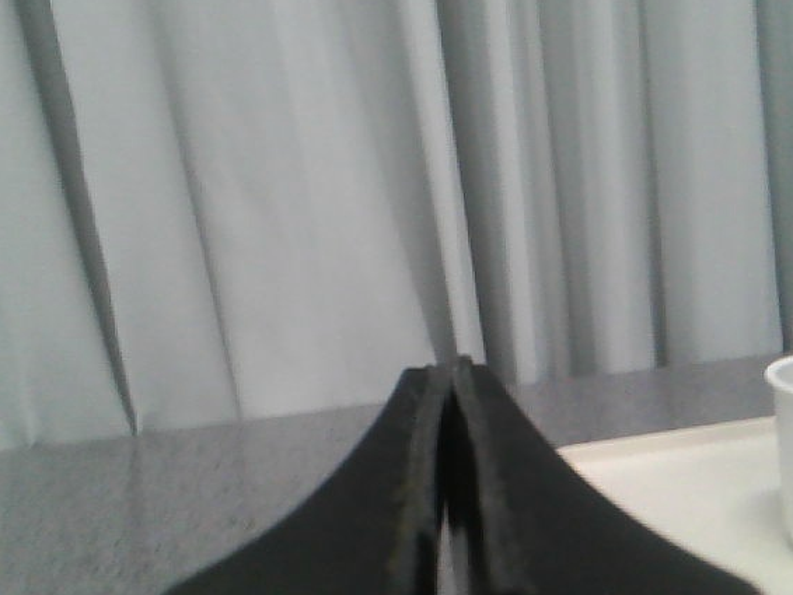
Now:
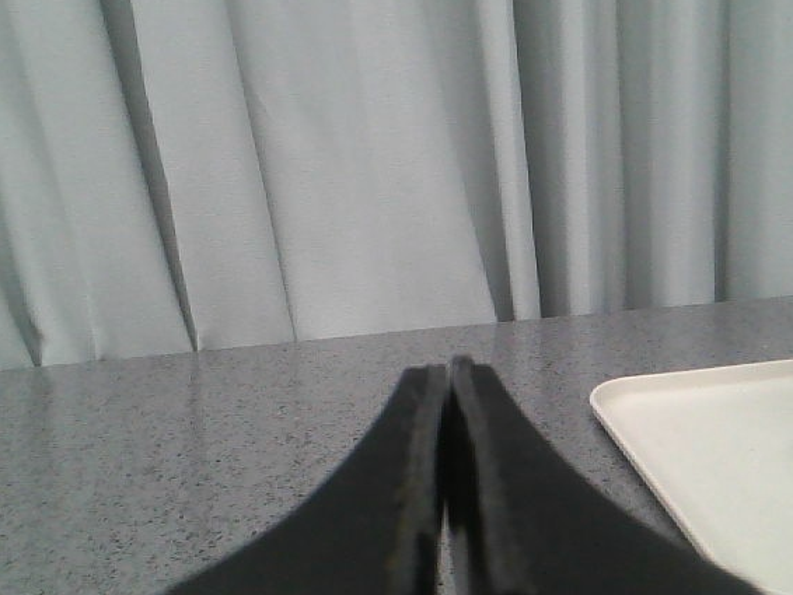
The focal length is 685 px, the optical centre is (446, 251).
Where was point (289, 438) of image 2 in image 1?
[233, 522]
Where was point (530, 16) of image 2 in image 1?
[471, 98]
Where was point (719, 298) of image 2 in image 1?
[660, 364]
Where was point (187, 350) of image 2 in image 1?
[125, 433]
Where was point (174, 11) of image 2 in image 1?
[122, 93]
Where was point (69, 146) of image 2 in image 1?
[9, 225]
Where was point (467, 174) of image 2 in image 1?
[414, 247]
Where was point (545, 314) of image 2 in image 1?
hidden
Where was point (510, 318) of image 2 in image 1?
hidden
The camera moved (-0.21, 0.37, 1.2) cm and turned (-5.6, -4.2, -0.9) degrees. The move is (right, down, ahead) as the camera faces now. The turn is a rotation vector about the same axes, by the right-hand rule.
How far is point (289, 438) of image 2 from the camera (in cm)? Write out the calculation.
In image 1: (233, 522)
Lens distortion: small
Without the rotation = (233, 522) rotated by (5.6, 4.2, 0.9) degrees = (289, 440)
Parallax in y = 440 − 438 = 2 px, too small to triangulate
Estimated depth ≈ 43.7 cm
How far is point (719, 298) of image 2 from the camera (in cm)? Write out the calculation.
In image 1: (660, 364)
Lens distortion: small
Without the rotation = (660, 364) rotated by (5.6, 4.2, 0.9) degrees = (712, 302)
Parallax in x = 712 − 719 = -7 px, too small to triangulate
Estimated depth ≈ 70.8 cm
